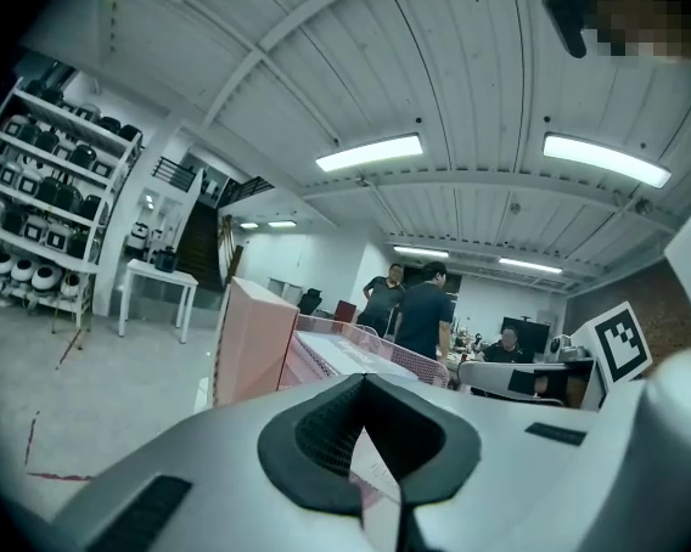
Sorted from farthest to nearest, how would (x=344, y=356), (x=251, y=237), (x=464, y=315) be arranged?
1. (x=251, y=237)
2. (x=464, y=315)
3. (x=344, y=356)

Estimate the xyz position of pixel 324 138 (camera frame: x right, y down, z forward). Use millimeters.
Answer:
(-285, -1675, 1950)

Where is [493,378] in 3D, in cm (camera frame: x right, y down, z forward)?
(13.0, 9.2, 11.9)

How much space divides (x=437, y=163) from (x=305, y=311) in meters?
3.078

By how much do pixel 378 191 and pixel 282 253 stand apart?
3246 mm

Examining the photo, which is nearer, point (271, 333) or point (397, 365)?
point (271, 333)

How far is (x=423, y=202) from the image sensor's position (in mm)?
2633

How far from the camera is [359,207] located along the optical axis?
345.4cm

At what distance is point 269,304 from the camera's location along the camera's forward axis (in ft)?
0.652

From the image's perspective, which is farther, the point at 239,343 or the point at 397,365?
the point at 397,365

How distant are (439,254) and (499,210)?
1.415m

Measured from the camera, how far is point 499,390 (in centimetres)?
11.1

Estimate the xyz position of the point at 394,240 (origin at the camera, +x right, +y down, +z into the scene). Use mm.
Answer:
(1123, -835, 4082)

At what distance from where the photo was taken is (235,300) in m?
0.253

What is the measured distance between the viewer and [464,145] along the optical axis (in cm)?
140.6

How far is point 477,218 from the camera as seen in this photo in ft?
7.961

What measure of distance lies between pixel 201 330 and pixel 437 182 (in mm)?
4001

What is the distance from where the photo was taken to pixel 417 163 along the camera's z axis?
191.4 centimetres

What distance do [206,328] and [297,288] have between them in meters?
1.995

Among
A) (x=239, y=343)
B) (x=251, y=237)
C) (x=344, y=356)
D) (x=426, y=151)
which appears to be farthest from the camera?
(x=251, y=237)

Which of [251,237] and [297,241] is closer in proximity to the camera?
[297,241]

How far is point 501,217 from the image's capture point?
2.129 meters

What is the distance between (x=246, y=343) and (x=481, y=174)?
2.428 metres
